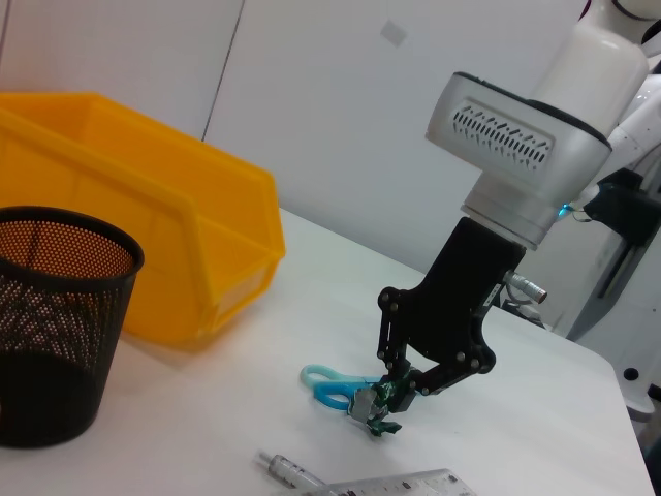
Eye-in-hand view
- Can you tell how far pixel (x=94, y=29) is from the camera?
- 556 millimetres.
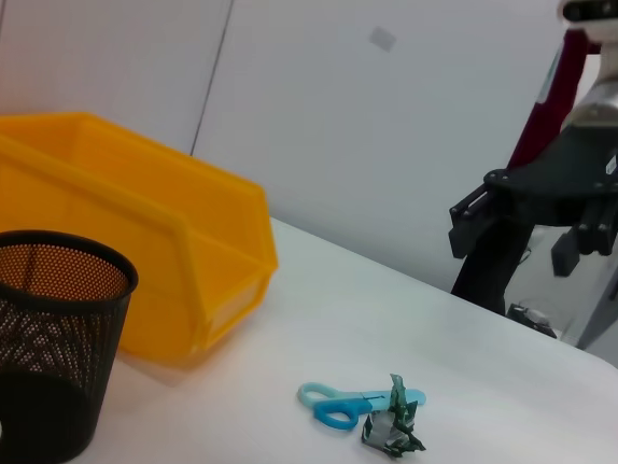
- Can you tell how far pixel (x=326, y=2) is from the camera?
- 801 millimetres.
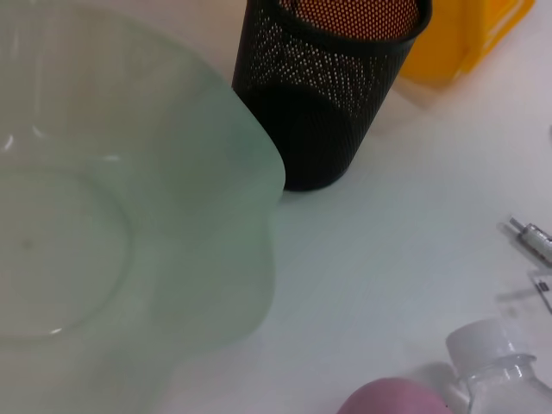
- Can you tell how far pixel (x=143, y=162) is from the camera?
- 278 millimetres.
